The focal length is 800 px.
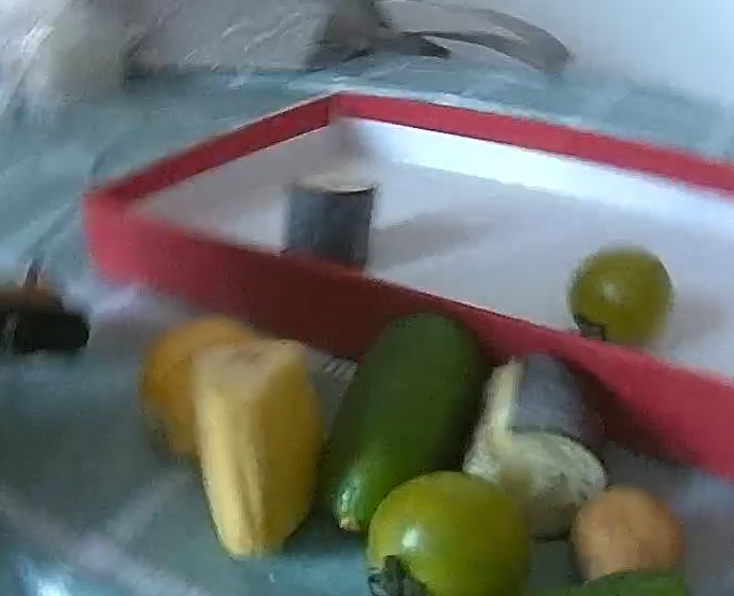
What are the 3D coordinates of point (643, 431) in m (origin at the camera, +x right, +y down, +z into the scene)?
(0.075, 0.036, 0.209)

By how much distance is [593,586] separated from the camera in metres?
0.124

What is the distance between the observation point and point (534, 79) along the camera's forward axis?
0.629 metres

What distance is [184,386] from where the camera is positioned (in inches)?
8.50

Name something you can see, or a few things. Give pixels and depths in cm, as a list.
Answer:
- yellow wedge [255, 445]: 16.9 cm
- small tan fruit [626, 537]: 16.2 cm
- red box [729, 413]: 19.2 cm
- green tomato [449, 548]: 15.4 cm

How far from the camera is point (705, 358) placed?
0.253 meters

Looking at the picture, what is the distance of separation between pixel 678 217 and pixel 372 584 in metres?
0.264

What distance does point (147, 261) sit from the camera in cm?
29.9

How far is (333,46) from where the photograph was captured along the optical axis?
638mm

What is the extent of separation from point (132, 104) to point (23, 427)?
399 mm

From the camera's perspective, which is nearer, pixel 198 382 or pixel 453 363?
pixel 198 382

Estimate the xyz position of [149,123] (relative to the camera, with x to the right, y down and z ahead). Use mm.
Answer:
(-150, -122, 530)

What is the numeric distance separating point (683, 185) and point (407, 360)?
21.5 cm

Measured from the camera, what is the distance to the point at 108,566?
0.183 meters

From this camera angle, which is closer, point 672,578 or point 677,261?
point 672,578

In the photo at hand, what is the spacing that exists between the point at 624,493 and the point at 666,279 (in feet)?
0.338

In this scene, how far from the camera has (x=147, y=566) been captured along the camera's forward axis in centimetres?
18.4

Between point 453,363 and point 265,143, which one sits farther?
point 265,143
